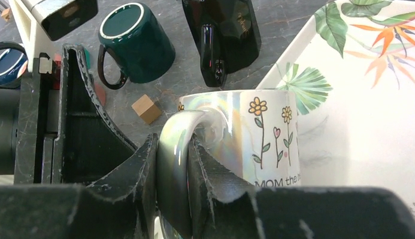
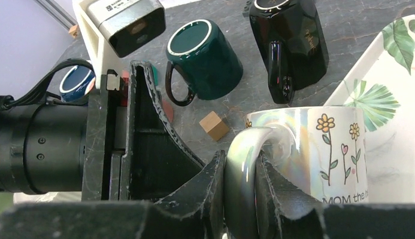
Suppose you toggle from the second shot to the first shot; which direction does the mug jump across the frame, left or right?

left

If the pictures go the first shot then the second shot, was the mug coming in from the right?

no

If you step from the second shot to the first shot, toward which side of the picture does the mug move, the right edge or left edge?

left edge

